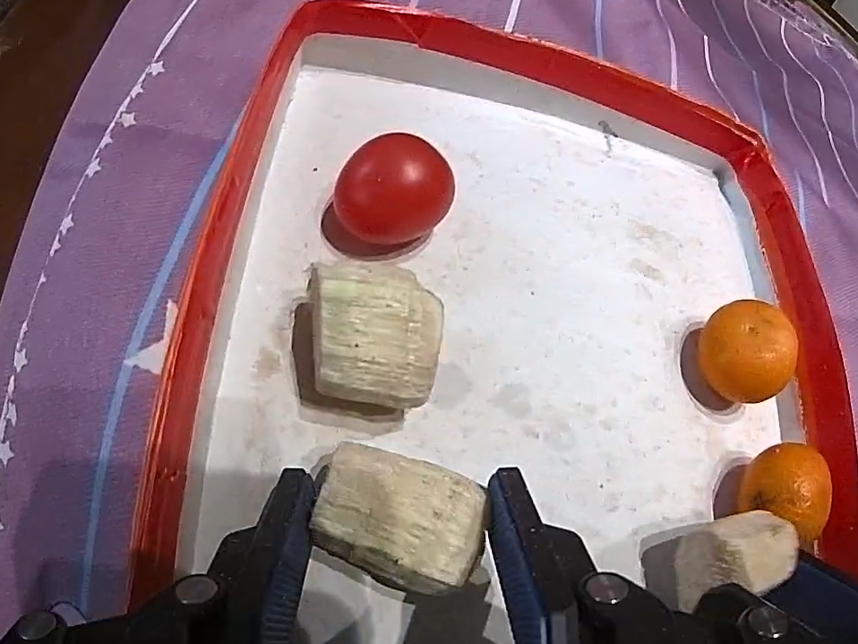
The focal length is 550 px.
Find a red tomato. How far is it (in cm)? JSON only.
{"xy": [396, 184], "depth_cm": 14.1}
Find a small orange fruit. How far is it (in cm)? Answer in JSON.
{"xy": [750, 341], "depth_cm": 14.5}
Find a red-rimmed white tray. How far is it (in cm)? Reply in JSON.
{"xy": [615, 208], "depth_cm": 18.8}
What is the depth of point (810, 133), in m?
0.268
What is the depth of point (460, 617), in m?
0.124
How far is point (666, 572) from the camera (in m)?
0.137
